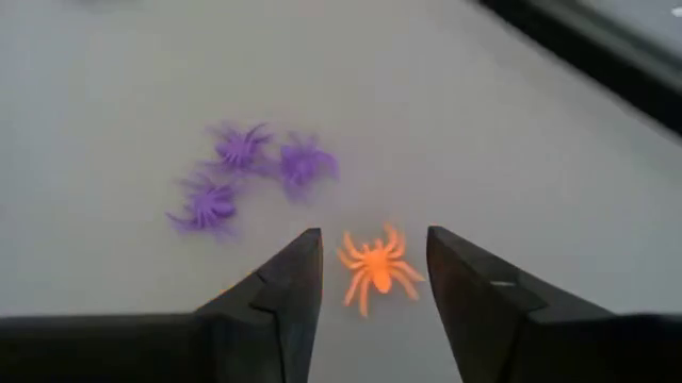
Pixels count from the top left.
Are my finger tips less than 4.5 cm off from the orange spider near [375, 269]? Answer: yep
